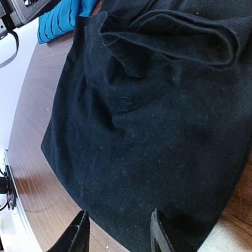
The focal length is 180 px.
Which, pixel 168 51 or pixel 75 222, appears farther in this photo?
pixel 168 51

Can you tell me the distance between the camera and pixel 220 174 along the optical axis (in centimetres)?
9.5

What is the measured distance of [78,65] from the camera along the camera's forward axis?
235 millimetres

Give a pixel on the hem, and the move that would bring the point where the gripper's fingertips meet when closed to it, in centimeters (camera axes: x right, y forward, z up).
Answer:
[244, 162], offset (7.7, 0.1, 3.1)

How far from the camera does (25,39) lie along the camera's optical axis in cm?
58.3

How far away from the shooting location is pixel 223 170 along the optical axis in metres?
0.095

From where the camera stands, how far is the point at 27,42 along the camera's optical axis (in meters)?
0.593

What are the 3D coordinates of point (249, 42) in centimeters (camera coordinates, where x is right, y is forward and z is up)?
(8.3, 9.0, 5.5)

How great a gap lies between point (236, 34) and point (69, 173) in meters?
0.204

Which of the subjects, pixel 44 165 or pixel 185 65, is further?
pixel 44 165

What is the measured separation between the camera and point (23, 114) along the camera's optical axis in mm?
486

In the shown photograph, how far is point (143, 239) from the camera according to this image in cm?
11.4

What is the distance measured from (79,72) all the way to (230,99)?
7.58 inches

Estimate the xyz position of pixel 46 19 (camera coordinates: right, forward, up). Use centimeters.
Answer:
(-20.8, 37.9, 28.2)

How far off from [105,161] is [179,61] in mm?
105

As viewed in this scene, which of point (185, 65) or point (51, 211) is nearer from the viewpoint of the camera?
point (185, 65)

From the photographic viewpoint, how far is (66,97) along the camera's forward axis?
0.778ft

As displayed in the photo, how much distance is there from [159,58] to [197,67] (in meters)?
0.034
